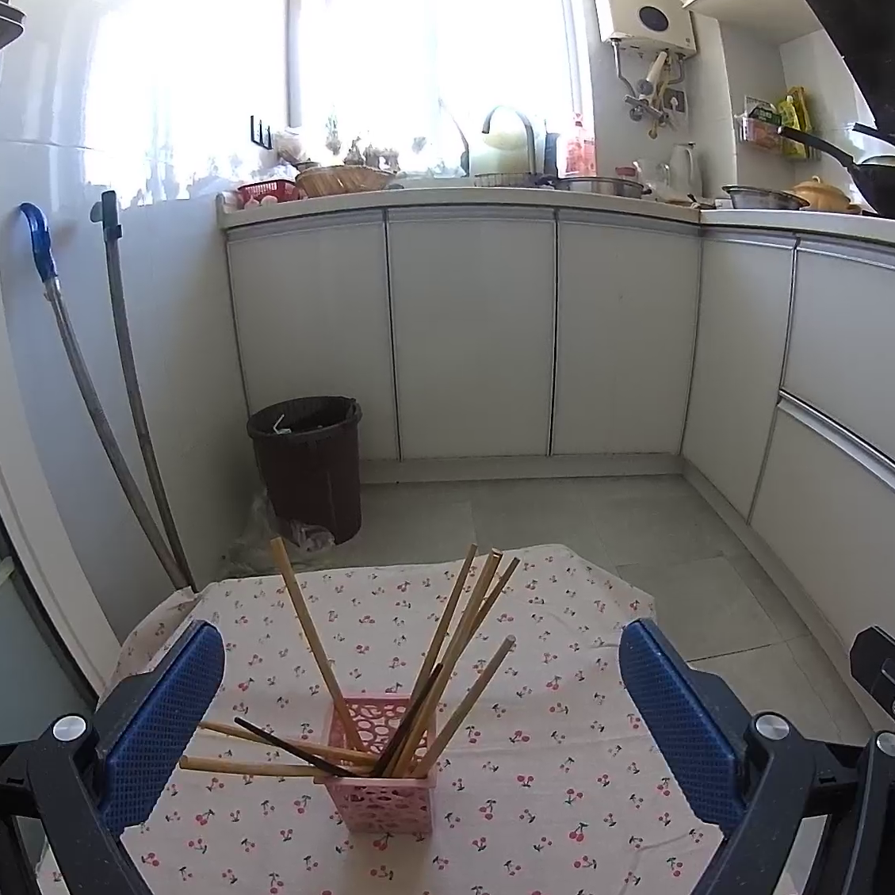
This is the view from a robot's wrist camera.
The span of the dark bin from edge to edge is 23.1 centimeters.
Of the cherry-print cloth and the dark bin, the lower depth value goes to the cherry-print cloth.
